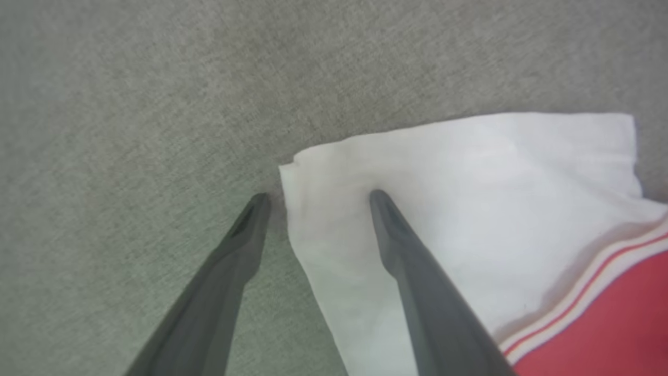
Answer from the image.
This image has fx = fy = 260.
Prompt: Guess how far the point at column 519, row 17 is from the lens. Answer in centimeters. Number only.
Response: 8.9

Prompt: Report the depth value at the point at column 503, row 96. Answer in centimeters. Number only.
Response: 9.3

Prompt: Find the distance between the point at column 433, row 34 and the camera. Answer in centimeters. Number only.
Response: 8.9

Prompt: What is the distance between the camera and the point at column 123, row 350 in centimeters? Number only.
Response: 10.1

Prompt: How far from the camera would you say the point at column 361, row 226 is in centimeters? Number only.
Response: 9.7

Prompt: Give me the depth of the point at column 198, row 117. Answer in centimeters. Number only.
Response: 9.0

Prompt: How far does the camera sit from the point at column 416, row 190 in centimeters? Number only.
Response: 9.6

